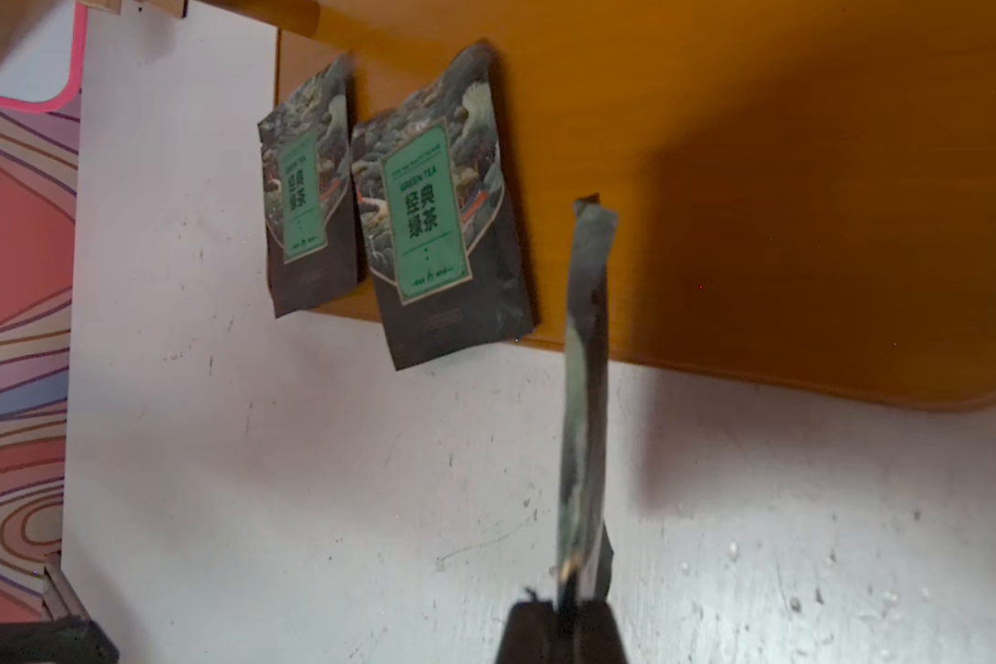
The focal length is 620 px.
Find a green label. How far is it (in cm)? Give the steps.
Location: (414, 171)
Edges: (410, 141), (436, 290)
Apparent span = √((436 - 410)² + (290 - 141)²) = 151 px
Physical span ≈ 4.9 cm
Distance = focal length · physical span / apparent span = 620 · 4.9 / 151 = 20.1 cm
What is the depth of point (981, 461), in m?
0.12
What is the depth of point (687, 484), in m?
0.16
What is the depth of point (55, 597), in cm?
57.4
